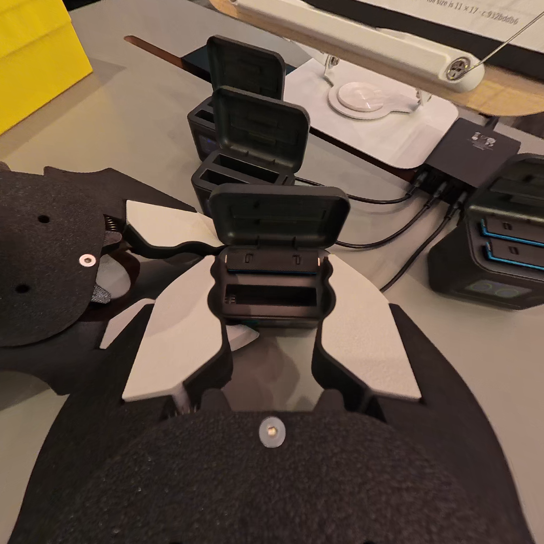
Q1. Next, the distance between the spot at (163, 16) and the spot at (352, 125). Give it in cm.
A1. Approx. 42.9 cm.

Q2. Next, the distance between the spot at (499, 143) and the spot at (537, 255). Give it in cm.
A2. Approx. 16.9 cm.

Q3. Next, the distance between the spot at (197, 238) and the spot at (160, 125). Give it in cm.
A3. Approx. 23.0 cm.

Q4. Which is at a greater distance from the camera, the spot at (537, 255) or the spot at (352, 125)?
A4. The spot at (352, 125).

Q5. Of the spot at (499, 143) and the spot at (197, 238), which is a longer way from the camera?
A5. The spot at (499, 143).

